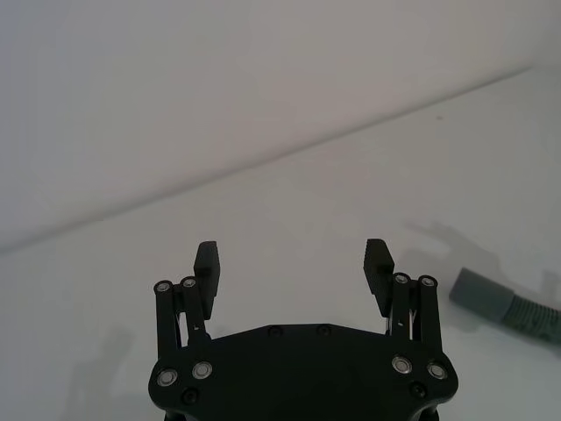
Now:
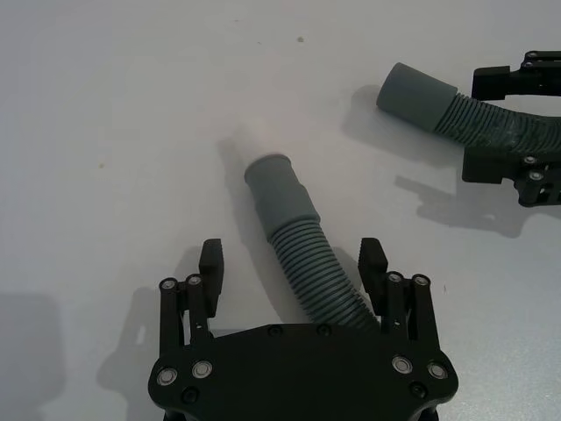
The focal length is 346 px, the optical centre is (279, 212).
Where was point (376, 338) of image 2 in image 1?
on the gripper
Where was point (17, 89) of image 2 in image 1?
hidden
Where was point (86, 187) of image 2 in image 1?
hidden
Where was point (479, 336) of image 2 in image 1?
out of view
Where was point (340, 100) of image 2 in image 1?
hidden
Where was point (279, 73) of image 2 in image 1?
hidden
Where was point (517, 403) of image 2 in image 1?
out of view
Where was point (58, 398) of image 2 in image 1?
out of view
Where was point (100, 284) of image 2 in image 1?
out of view
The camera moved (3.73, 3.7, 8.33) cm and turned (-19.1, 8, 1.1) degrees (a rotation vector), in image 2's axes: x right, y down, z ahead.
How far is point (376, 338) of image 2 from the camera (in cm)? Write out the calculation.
In image 1: it moves with the camera, so can't triangulate
Estimated depth: about 10.1 cm
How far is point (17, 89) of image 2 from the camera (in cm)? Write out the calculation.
In image 1: hidden, so can't triangulate
Estimated depth: about 15.7 cm
